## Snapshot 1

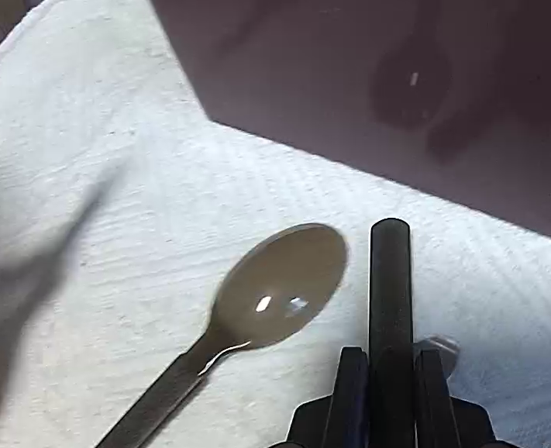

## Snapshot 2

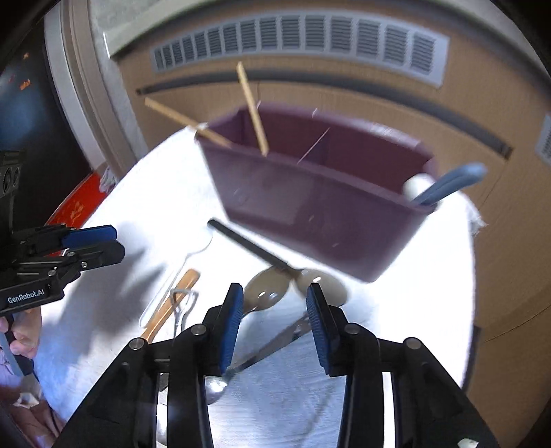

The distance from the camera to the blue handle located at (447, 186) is 77 mm.
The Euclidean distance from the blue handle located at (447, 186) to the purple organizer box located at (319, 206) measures 83 mm.
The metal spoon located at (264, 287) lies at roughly 184 mm from the camera.
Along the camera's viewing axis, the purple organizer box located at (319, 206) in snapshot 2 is 139 mm out.
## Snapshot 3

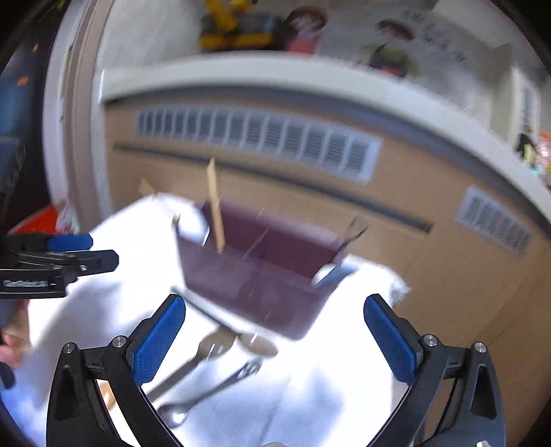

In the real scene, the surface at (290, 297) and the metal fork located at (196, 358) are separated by 124 mm, point to point.
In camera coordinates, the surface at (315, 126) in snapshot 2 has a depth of 171 mm.
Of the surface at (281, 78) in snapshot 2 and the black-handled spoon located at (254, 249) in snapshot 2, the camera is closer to the black-handled spoon located at (254, 249) in snapshot 2.
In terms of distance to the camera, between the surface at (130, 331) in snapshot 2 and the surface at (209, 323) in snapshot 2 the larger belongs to the surface at (130, 331) in snapshot 2.
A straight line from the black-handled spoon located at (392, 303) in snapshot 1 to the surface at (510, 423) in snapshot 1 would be 48 mm long.
